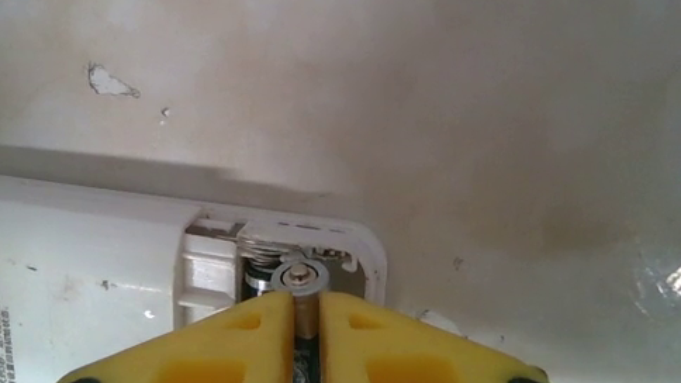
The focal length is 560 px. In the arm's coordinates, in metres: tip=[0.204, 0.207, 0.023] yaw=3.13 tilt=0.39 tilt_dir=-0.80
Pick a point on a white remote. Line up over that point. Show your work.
White remote: pixel (51, 261)
Where the gripper would land: (330, 275)
Gap right in the picture ≈ -0.049 m
Gap up in the picture ≈ 0.005 m
Picture right, in the arm's axes = (cos(yaw), sin(yaw)) = (cos(3.13), sin(3.13)) = (-1.000, 0.012)
Picture up, in the arm's axes = (-sin(yaw), cos(yaw)) = (-0.012, -1.000)
Move = gap right * picture right + gap up * picture up = -0.049 * (-1.000, 0.012) + 0.005 * (-0.012, -1.000) = (0.049, -0.006) m
Goal = tip + move = (0.204, 0.207) + (0.049, -0.006) = (0.253, 0.201) m
Length of the move = sqrt(0.049^2 + (-0.006)^2) = 0.049 m
Already lined up (within 0.02 m)? 0.049 >= 0.02, so no
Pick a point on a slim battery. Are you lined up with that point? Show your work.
Slim battery: pixel (301, 276)
Where the gripper would land: (330, 275)
Gap right in the picture ≈ -0.001 m
Gap up in the picture ≈ 0.007 m
Picture right, in the arm's axes = (cos(yaw), sin(yaw)) = (cos(3.13), sin(3.13)) = (-1.000, 0.012)
Picture up, in the arm's axes = (-sin(yaw), cos(yaw)) = (-0.012, -1.000)
Move = gap right * picture right + gap up * picture up = -0.001 * (-1.000, 0.012) + 0.007 * (-0.012, -1.000) = (0.001, -0.007) m
Goal = tip + move = (0.204, 0.207) + (0.001, -0.007) = (0.205, 0.200) m
Length of the move = sqrt(0.001^2 + (-0.007)^2) = 0.007 m
Lined up (within 0.02 m)? 0.007 < 0.02, so yes
